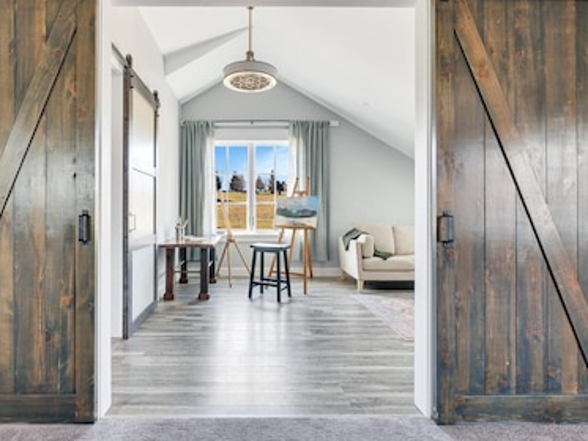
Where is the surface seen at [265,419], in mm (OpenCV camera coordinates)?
(-140, 929, 2148)

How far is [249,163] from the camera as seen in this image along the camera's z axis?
23.9 ft

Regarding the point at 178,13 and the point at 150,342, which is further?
the point at 178,13

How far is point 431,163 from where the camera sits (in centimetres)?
221

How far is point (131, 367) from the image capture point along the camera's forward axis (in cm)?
282

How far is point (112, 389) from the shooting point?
246 centimetres

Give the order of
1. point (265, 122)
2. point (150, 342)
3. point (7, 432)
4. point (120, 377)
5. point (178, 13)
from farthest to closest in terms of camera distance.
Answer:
1. point (265, 122)
2. point (178, 13)
3. point (150, 342)
4. point (120, 377)
5. point (7, 432)

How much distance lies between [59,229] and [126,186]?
150cm

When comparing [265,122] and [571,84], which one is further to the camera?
[265,122]

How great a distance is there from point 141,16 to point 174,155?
2455 mm

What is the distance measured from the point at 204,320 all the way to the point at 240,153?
12.3 feet

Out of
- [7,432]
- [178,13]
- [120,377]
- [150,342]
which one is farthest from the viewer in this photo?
[178,13]

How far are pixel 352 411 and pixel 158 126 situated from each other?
12.6ft

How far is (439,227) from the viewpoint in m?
2.17

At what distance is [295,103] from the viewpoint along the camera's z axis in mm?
7216

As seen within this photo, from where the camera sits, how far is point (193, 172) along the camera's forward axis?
6887mm

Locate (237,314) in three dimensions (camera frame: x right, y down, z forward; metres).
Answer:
(-0.56, 0.90, 4.39)

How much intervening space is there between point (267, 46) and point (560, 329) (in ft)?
16.1

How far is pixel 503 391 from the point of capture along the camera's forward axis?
87.3 inches

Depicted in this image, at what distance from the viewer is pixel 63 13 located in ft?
6.47

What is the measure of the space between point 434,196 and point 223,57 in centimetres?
474

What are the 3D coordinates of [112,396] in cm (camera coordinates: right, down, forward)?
(-97, 94, 237)

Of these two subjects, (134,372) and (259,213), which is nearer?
(134,372)
